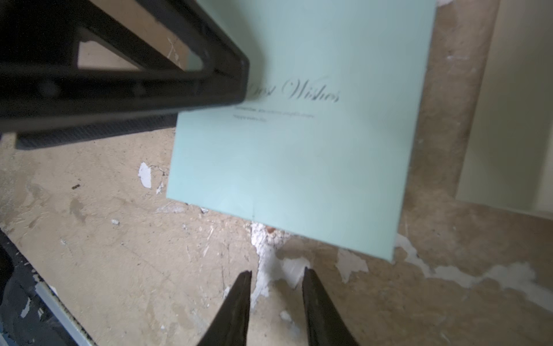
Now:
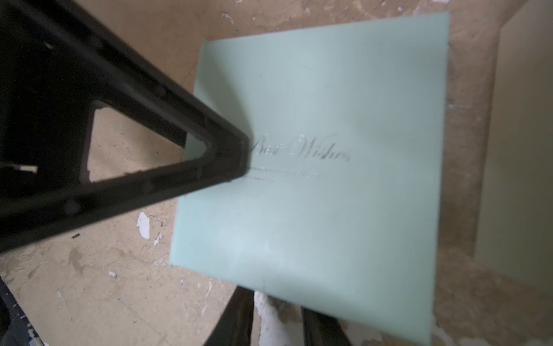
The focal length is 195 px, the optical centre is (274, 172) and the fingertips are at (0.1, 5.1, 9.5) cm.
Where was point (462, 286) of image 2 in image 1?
[442, 223]
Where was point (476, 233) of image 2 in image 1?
[460, 176]
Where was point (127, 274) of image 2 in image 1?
[130, 221]
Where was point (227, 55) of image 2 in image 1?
out of view
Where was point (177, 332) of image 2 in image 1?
[180, 272]
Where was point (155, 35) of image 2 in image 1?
out of view
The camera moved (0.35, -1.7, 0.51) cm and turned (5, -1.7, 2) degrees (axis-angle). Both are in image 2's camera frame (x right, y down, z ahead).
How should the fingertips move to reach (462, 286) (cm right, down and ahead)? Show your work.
Same point in image 1: (442, 223)
Lens distortion: small
Without the rotation = (442, 223) rotated by (-5, 1.7, -2) degrees = (459, 237)
Parallax in y = 237 − 286 = -49 px
Pixels from centre = 237 − 172 = 65 px
Depth = (focal length × move down − pixels from centre × move ahead) / parallax = (195 × (-1.7) − 65 × 0.51) / (-49) = (-331.5 − 33.15) / (-49) = -364.65 / (-49) = 7.4 cm
Right of the camera ≈ 7.2 cm
Down from the camera ≈ 4.1 cm
Offset = (right, down, depth) − fingertips = (7.2, 4.1, 7.4) − (0.1, 5.1, 9.5) = (7.1, -1.0, -2.1) cm
Between the fingers? no
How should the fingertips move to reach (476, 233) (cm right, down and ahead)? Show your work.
Same point in image 1: (460, 176)
Lens distortion: small
Without the rotation = (460, 176) rotated by (-5, 1.7, -2) degrees = (473, 187)
Parallax in y = 187 − 233 = -46 px
Pixels from centre = 187 − 172 = 15 px
Depth = (focal length × move down − pixels from centre × move ahead) / parallax = (195 × (-1.7) − 15 × 0.51) / (-46) = (-331.5 − 7.65) / (-46) = -339.15 / (-46) = 7.4 cm
Right of the camera = (x − centre x) × depth / focal length = (476 − 274) × 7.4 / 195 = 7.7 cm
Down from the camera = (y − centre y) × depth / focal length = (233 − 172) × 7.4 / 195 = 2.3 cm
Offset = (right, down, depth) − fingertips = (7.7, 2.3, 7.4) − (0.1, 5.1, 9.5) = (7.6, -2.8, -2.1) cm
Between the fingers? no
